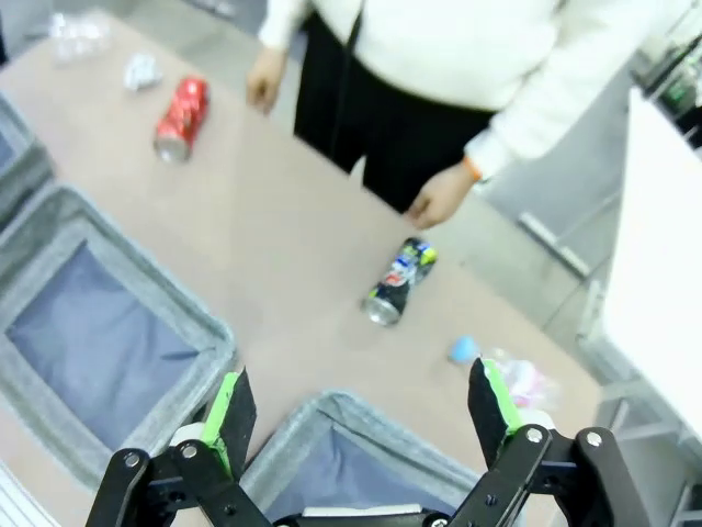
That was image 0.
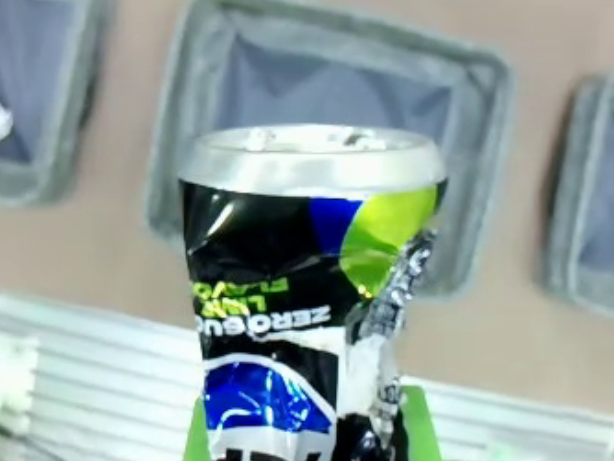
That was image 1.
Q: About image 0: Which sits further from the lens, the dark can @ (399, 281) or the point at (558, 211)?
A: the point at (558, 211)
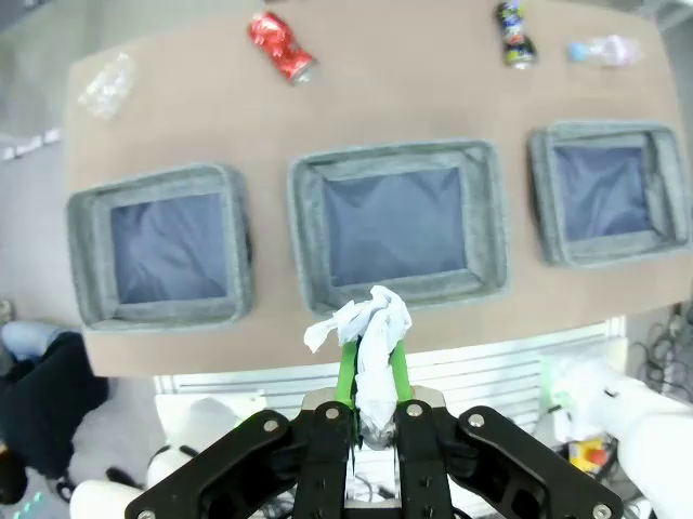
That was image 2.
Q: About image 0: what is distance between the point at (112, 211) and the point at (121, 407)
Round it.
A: 25 cm
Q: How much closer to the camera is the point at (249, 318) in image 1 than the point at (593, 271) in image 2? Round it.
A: 48 cm
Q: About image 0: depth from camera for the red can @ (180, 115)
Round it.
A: 49 cm
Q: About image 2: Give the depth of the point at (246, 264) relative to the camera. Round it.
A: 54 cm
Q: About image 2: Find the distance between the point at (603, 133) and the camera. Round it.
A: 52 cm
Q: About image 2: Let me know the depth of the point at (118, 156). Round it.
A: 57 cm
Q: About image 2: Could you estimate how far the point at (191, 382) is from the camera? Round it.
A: 75 cm
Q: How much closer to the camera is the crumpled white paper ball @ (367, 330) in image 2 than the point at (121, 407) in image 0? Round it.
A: 23 cm
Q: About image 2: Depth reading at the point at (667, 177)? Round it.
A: 51 cm
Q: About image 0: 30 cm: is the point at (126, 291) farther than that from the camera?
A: yes
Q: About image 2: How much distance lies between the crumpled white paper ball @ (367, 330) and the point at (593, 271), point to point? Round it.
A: 61 cm
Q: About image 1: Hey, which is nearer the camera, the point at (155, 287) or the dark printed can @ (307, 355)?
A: the dark printed can @ (307, 355)
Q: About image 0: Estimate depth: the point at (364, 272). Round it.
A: 52 cm
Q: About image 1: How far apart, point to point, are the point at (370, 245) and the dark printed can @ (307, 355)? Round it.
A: 2 cm
